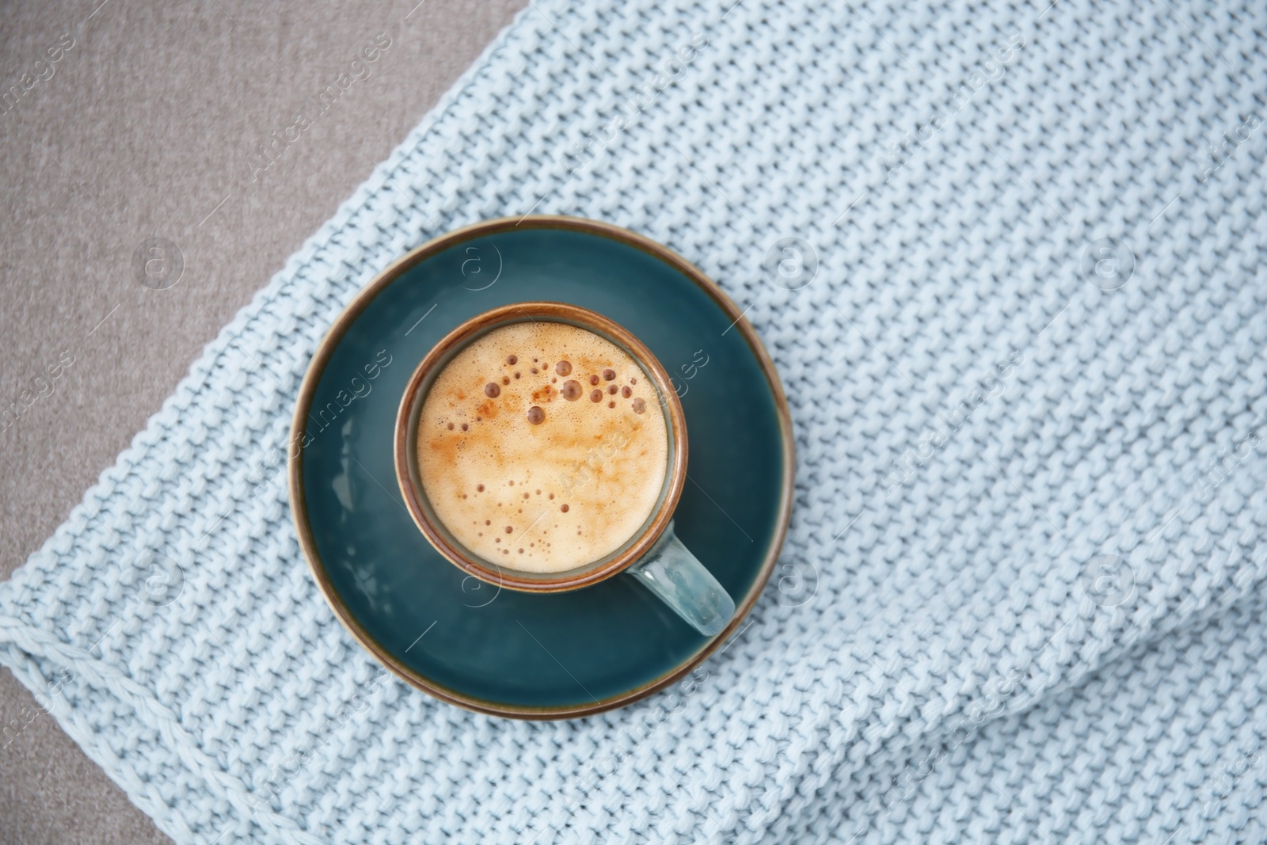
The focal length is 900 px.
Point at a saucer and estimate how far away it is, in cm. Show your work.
Location: (483, 614)
Opposite edges: (365, 645), (715, 284)
Size in pixels = sqrt((715 - 365)^2 + (645 - 284)^2) = 503 px
Actual size: about 15.0 cm
Depth = focal length * actual size / size in pixels = 900 * 15.0 / 503 = 26.8 cm
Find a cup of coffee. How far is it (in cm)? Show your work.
Location: (553, 458)
Opposite edges: (431, 350), (728, 621)
Size in pixels = sqrt((728 - 431)^2 + (621 - 350)^2) = 402 px
Actual size: about 11.2 cm
Depth = focal length * actual size / size in pixels = 900 * 11.2 / 402 = 25.1 cm
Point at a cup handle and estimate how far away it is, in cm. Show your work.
Location: (684, 584)
Opposite edges: (652, 549), (725, 626)
Size in pixels = sqrt((725 - 652)^2 + (626 - 549)^2) = 106 px
Actual size: about 2.9 cm
Depth = focal length * actual size / size in pixels = 900 * 2.9 / 106 = 24.6 cm
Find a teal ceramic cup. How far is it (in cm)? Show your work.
Location: (640, 547)
Opposite edges: (428, 355), (728, 621)
Size in pixels = sqrt((728 - 428)^2 + (621 - 355)^2) = 401 px
Actual size: about 10.9 cm
Depth = focal length * actual size / size in pixels = 900 * 10.9 / 401 = 24.5 cm
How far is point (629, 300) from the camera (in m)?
0.272
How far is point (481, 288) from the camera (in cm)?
26.9
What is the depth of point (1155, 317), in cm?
29.1
